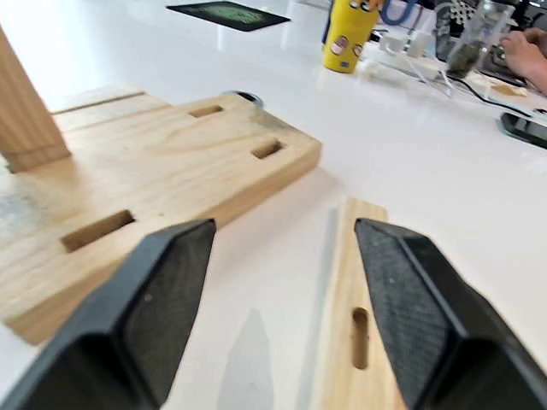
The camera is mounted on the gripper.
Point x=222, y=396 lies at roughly 0.119 m from the camera.
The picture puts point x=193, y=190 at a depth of 0.172 m.
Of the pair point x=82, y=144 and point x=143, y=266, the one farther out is point x=82, y=144.
